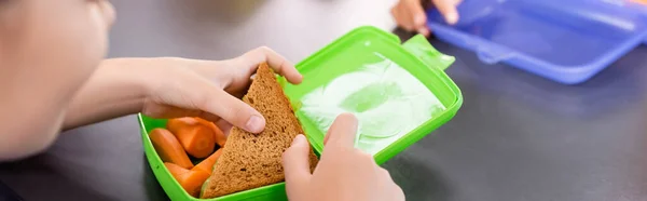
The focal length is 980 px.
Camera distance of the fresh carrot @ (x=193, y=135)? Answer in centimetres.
81.3 centimetres
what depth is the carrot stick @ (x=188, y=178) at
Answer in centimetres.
76.3 centimetres
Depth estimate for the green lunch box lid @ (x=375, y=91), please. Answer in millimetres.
884 millimetres
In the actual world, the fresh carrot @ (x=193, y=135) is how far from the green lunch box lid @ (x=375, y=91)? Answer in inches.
6.9 inches
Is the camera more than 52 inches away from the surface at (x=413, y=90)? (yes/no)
No
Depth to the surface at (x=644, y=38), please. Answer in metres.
0.971 metres
